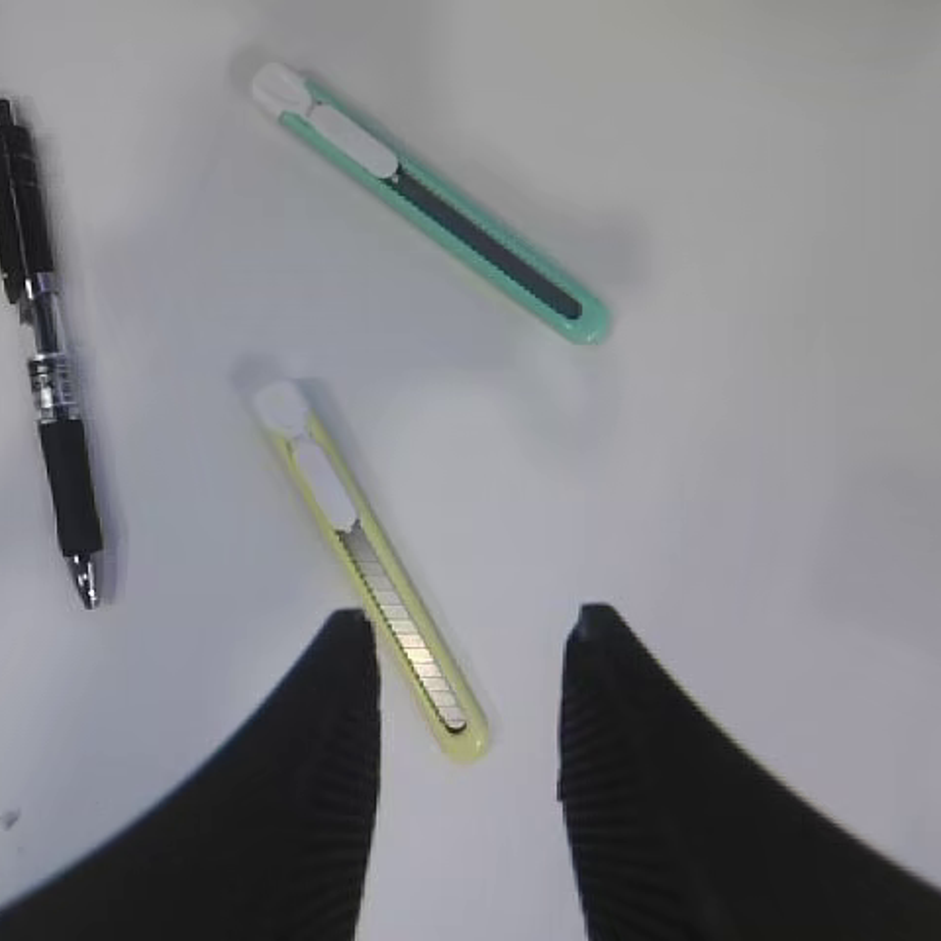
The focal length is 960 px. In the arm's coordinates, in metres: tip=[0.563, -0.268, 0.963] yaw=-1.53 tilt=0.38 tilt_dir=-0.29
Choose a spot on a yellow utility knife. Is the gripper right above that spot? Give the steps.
Yellow utility knife: pixel (351, 530)
Going straight down, the gripper lands at: (382, 480)
Gap right in the image: about -0.011 m
Gap up in the image: about -0.013 m
Image right, in the arm's axes = (cos(yaw), sin(yaw)) = (cos(-1.53), sin(-1.53)) = (0.041, -0.999)
Image up, in the arm's axes = (-sin(yaw), cos(yaw)) = (0.999, 0.041)
Move = gap right * image right + gap up * image up = -0.011 * (0.041, -0.999) + (-0.013) * (0.999, 0.041) = (-0.013, 0.010) m
Target = tip + move = (0.563, -0.268) + (-0.013, 0.010) = (0.550, -0.258) m
Length of the move = sqrt((-0.013)^2 + 0.010^2) = 0.016 m
Lined up (within 0.02 m)? 0.016 < 0.02, so yes
